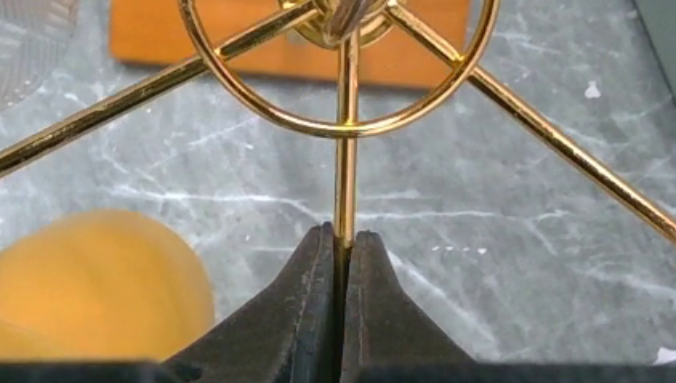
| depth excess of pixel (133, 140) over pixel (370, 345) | 335 millimeters. |
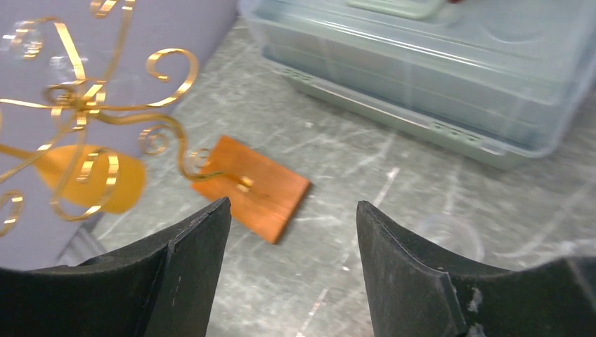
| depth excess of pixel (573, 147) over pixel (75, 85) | 140 millimeters. |
